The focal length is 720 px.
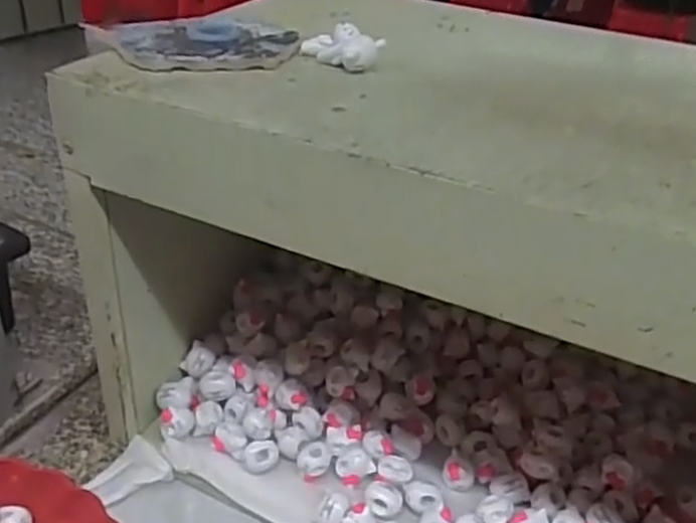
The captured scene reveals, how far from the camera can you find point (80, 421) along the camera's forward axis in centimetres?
56.8

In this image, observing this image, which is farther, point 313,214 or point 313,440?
point 313,440

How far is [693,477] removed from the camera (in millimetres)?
518

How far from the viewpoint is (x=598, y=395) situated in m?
0.55

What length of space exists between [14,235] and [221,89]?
12.92 inches

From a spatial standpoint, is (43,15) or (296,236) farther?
(43,15)

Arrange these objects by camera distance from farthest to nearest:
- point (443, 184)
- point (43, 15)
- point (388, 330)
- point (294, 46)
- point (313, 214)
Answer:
point (43, 15), point (388, 330), point (294, 46), point (313, 214), point (443, 184)

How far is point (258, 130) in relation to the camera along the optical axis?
0.34 m

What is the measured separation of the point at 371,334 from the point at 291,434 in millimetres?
109

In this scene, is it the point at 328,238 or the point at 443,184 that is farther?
the point at 328,238

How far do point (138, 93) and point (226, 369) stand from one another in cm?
23.9

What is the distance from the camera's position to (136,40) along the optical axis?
1.343 ft

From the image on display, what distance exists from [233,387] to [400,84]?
0.26 metres

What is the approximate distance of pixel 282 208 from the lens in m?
0.35

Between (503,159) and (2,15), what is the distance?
1.27 m

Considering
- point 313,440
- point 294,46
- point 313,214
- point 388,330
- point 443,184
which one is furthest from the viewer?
point 388,330

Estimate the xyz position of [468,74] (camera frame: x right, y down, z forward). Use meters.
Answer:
(0.068, -0.106, 0.410)

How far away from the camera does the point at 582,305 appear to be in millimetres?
299

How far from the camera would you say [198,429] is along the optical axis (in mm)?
521

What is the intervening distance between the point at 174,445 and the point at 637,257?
36.0 cm

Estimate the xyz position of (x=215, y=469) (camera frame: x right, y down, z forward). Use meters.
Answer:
(-0.093, 0.146, 0.507)

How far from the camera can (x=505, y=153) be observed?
12.71 inches

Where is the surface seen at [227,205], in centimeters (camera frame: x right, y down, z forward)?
(-6.1, -2.8, 36.6)
